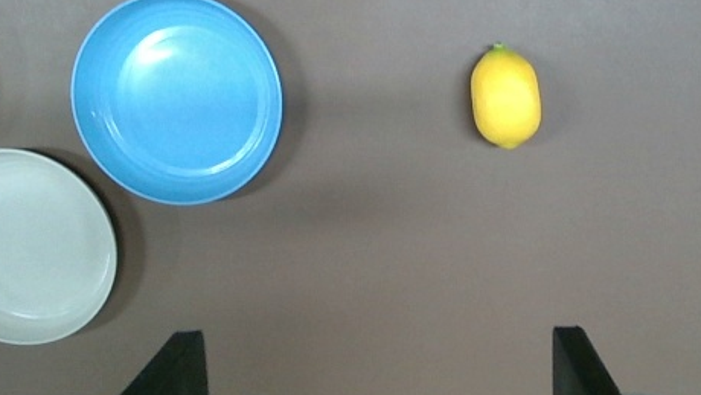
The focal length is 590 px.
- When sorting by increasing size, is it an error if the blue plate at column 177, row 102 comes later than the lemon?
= no
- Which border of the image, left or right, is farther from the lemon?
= left
